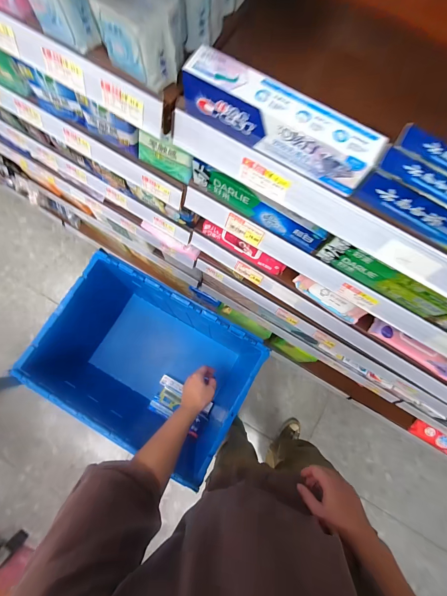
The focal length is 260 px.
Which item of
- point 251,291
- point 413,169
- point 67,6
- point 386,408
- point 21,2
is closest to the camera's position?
point 413,169

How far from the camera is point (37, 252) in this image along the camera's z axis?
1.705 meters

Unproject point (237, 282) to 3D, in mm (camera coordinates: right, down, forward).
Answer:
(43, -47, 816)

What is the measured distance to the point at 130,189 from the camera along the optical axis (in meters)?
0.626

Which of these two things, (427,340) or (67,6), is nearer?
(67,6)

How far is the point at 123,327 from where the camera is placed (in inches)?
44.22

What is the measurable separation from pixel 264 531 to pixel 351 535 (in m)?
0.179

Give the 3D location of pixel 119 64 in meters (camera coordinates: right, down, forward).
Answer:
(-0.122, -0.275, 0.311)

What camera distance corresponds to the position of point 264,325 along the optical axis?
3.885 feet

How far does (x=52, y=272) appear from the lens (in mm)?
1700

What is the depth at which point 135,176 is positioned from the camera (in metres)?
0.516

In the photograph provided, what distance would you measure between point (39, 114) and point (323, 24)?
21.16 inches

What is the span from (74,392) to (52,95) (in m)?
0.709

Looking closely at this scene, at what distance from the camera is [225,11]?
345 millimetres

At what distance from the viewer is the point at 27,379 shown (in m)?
0.727

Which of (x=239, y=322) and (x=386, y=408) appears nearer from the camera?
(x=239, y=322)

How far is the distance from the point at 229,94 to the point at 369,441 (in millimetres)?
1802

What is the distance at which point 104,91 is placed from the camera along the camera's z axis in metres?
0.338

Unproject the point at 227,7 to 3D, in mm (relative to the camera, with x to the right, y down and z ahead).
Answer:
(5, -375, 343)

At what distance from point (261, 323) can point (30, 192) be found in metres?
1.343

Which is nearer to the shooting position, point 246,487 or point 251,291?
point 246,487

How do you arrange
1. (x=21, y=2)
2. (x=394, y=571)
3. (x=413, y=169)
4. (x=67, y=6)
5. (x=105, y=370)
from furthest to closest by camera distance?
1. (x=105, y=370)
2. (x=394, y=571)
3. (x=21, y=2)
4. (x=67, y=6)
5. (x=413, y=169)

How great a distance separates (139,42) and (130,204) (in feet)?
1.456
